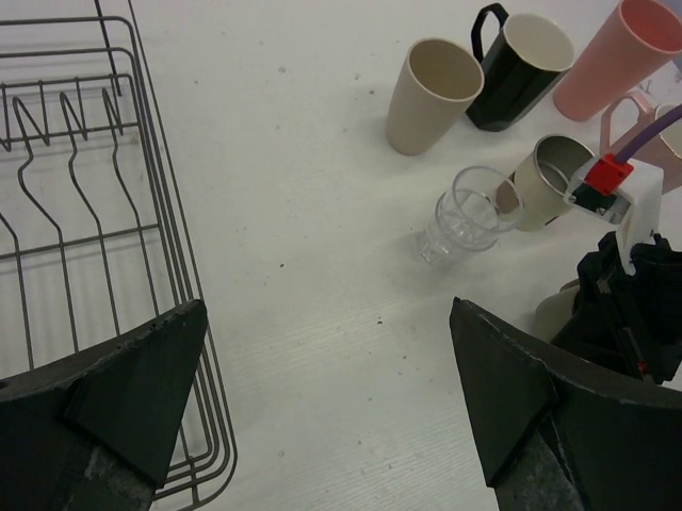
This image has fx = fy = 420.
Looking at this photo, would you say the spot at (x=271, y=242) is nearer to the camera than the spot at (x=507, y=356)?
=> no
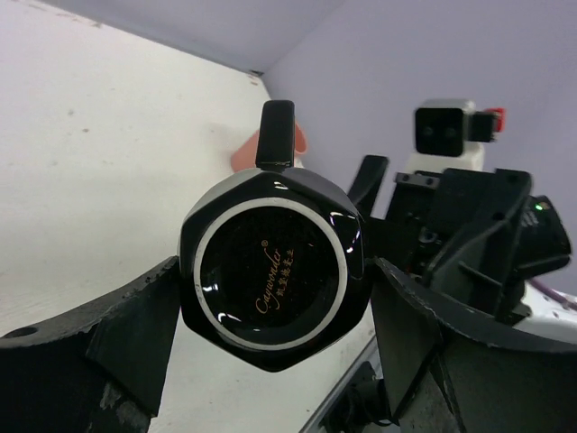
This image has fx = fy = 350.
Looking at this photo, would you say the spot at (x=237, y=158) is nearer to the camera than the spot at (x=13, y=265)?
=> no
